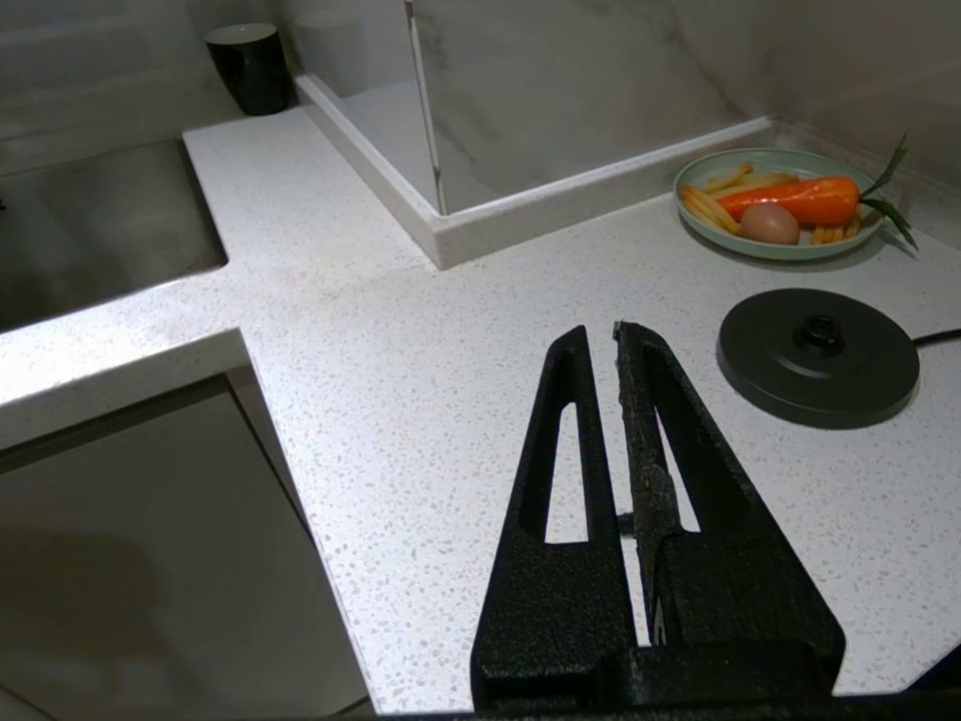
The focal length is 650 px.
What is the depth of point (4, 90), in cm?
81.2
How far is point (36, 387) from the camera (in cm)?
48.7
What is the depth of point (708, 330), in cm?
50.0
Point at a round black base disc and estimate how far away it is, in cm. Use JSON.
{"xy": [820, 362], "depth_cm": 44.8}
